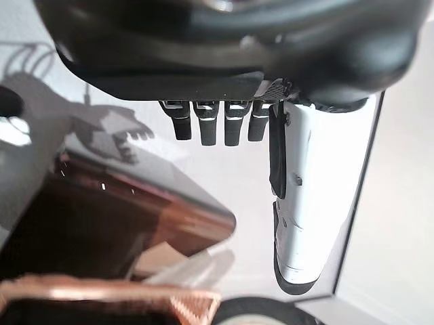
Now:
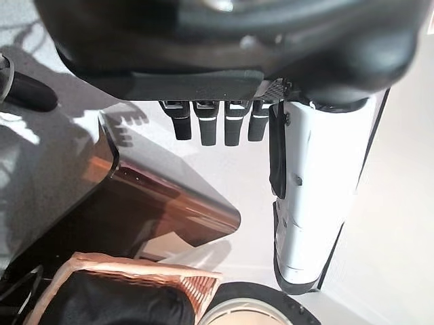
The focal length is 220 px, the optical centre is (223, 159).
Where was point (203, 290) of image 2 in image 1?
[198, 314]
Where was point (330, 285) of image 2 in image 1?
[344, 288]
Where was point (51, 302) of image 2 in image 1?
out of view
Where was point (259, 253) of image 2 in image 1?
[265, 260]
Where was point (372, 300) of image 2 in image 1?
[391, 302]
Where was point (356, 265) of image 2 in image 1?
[370, 265]
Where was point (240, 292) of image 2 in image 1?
[246, 309]
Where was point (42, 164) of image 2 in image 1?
[7, 177]
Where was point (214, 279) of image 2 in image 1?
[210, 299]
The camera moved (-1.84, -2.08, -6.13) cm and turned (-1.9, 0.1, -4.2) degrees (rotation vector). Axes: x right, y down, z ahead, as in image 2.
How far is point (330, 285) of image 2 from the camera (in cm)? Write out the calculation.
Match in image 1: (344, 288)
Lens distortion: small
Corrected for the turn = (344, 288) rotated by (1.9, -0.1, 4.2) degrees = (332, 287)
Disparity in x = 332 - 330 = 2 px, too small to triangulate
Depth by eye ≈ 148.6 cm
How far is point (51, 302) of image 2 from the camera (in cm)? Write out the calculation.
Match in image 1: out of view, so can't triangulate
Depth by eye ≈ 24.3 cm
